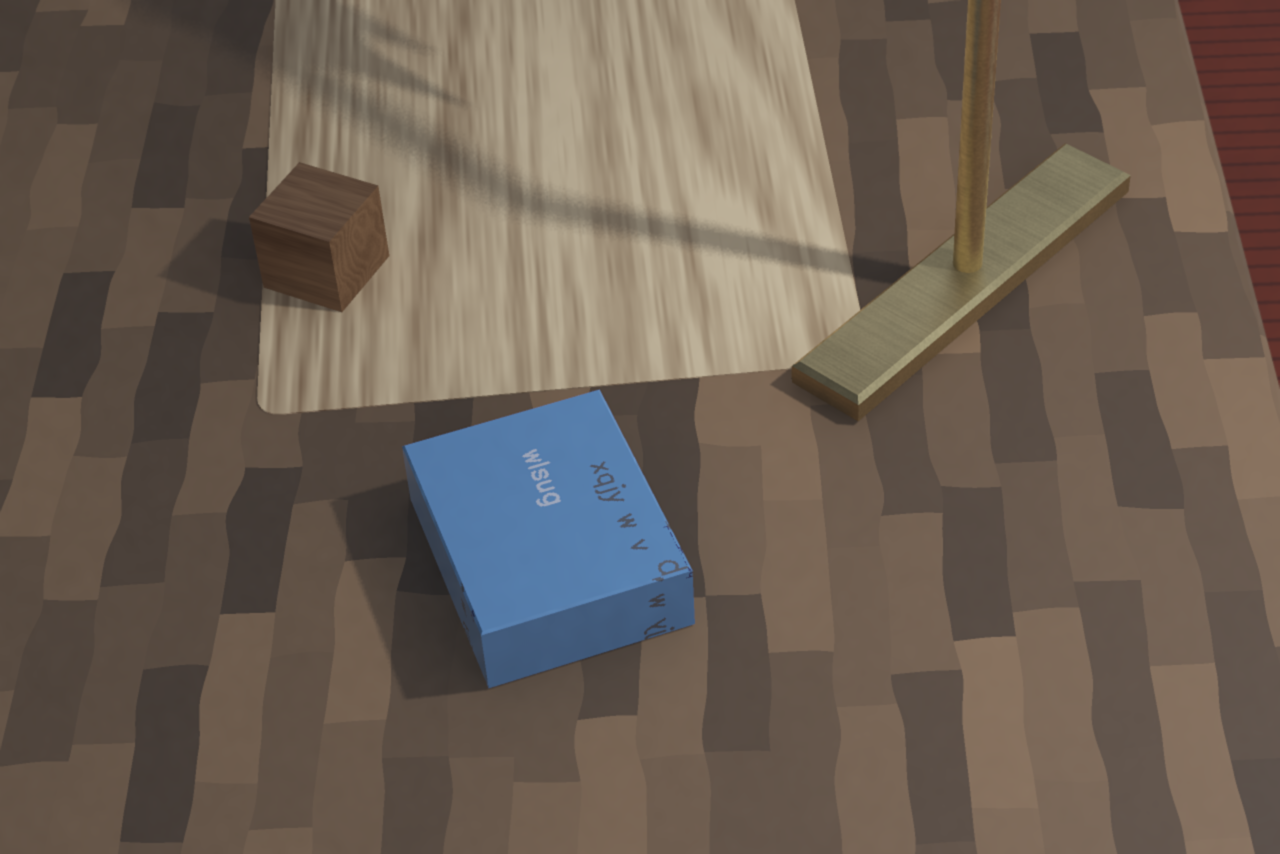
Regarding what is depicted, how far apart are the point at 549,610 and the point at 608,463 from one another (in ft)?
0.21

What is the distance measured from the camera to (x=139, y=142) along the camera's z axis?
0.97 metres

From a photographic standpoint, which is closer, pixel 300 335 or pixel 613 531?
pixel 613 531

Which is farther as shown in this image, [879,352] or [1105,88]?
[1105,88]

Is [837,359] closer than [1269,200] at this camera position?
Yes

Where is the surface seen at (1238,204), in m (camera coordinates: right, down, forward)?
(0.487, -0.181, 1.985)

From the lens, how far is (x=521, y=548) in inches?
30.34

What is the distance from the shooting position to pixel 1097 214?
2.975 feet

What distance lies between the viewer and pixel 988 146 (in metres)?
0.84

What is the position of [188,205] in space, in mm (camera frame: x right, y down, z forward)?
(-174, -86, 942)

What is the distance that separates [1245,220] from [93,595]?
1365mm

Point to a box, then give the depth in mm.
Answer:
(548, 537), 774 mm

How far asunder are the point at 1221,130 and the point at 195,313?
1.34 meters

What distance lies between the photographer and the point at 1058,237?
891 mm

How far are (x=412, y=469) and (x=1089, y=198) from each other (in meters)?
0.28

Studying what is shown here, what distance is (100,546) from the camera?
817 millimetres

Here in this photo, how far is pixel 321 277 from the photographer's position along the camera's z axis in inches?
34.83

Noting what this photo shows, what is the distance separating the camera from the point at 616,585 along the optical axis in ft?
2.49
